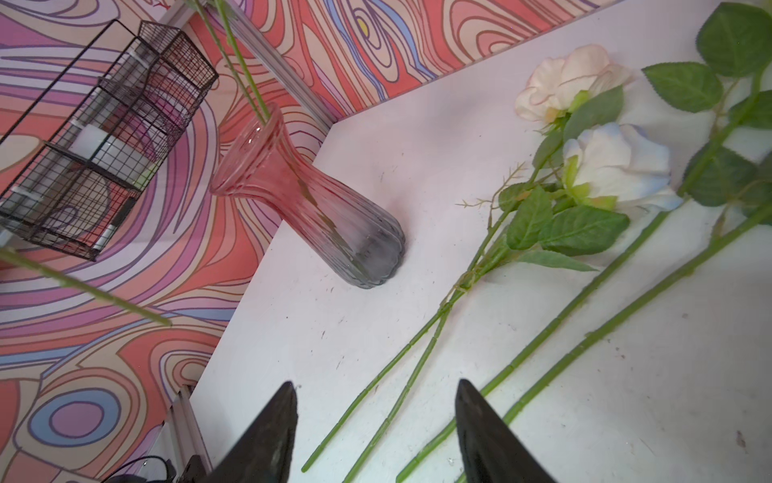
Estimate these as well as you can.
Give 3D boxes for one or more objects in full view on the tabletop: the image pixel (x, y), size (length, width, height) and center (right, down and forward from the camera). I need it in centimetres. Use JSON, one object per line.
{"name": "white artificial rose", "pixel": [614, 160], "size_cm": [6.1, 4.7, 5.8], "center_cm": [17.9, -4.5, 21.8]}

